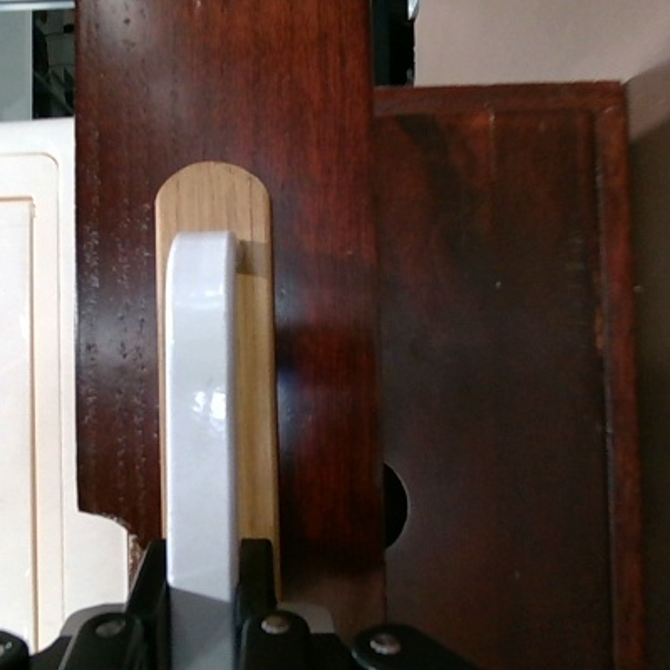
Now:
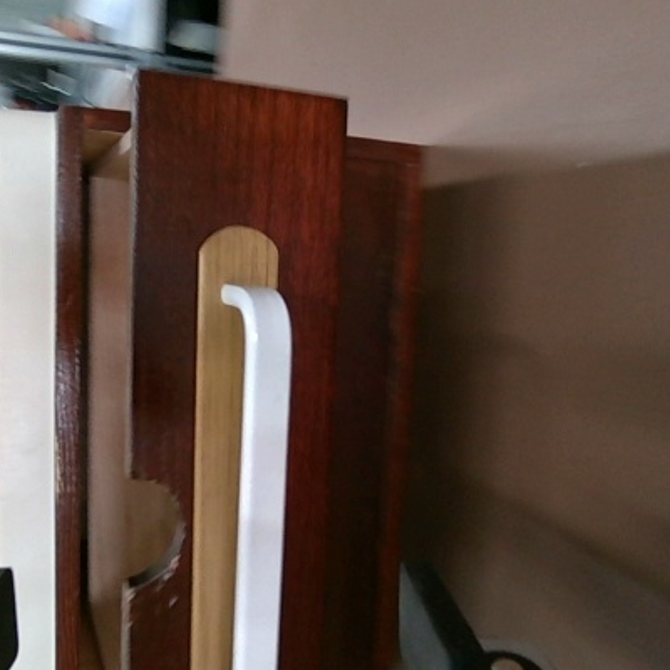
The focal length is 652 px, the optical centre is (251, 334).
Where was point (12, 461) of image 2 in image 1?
[79, 520]
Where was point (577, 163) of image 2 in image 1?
out of view
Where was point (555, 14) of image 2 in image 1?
out of view
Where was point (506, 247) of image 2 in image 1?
out of view
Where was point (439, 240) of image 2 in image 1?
[660, 203]
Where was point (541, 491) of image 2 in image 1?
out of view
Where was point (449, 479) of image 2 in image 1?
out of view
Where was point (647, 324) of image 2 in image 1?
out of view
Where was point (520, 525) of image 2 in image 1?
out of view
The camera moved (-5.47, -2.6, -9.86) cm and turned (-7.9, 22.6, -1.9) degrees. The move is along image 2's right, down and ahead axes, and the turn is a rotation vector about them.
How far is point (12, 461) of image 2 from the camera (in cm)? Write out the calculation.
Match in image 1: (79, 520)
Lens distortion: small
With the camera's turn undone = (79, 520) rotated by (7.9, -22.6, 1.9) degrees = (-241, 442)
Parallax in x = -241 - 12 = -253 px
Pixels from centre = -241 - 251 = -492 px
Depth = (focal length * move right - pixels from centre * move ahead) / parallax = (652 * (-5.47) - (-492) * (-9.86)) / (-253) = (-3566.44 - 4851.12) / (-253) = -8417.56 / (-253) = 33.3 cm
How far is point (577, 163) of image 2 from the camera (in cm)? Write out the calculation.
Match in image 1: out of view, so can't triangulate
Depth by eye ≈ 27.0 cm
